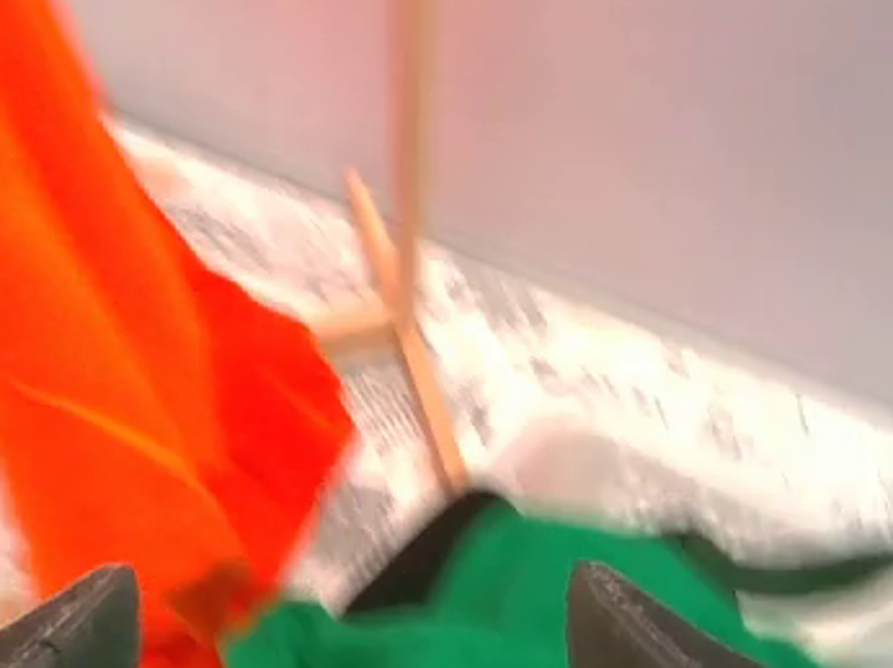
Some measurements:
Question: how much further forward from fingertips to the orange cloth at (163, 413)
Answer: Approx. 89 mm

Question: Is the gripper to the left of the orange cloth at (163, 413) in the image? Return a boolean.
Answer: False

